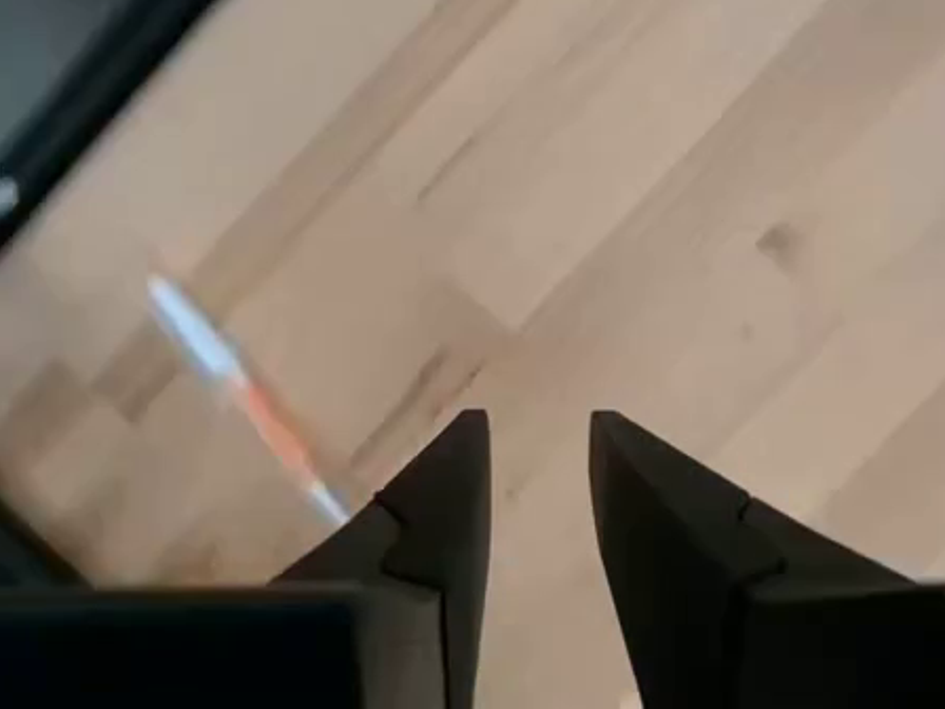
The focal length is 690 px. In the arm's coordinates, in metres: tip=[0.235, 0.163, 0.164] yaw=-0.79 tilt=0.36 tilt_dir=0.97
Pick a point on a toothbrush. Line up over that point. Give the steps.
Toothbrush: pixel (211, 353)
Going straight down, the gripper lands at: (537, 366)
Gap right in the picture ≈ -0.140 m
Gap up in the picture ≈ 0.004 m
Picture right, in the arm's axes = (cos(yaw), sin(yaw)) = (cos(-0.79), sin(-0.79)) = (0.704, -0.710)
Picture up, in the arm's axes = (-sin(yaw), cos(yaw)) = (0.710, 0.704)
Move = gap right × picture right + gap up × picture up = -0.140 × (0.704, -0.710) + 0.004 × (0.710, 0.704) = (-0.096, 0.102) m
New position = tip + move = (0.235, 0.163) + (-0.096, 0.102) = (0.139, 0.265) m
Distance to move = √((-0.096)² + 0.102²) = 0.140 m
Lined up before the move (within 0.02 m)? 0.140 ≥ 0.02, so no
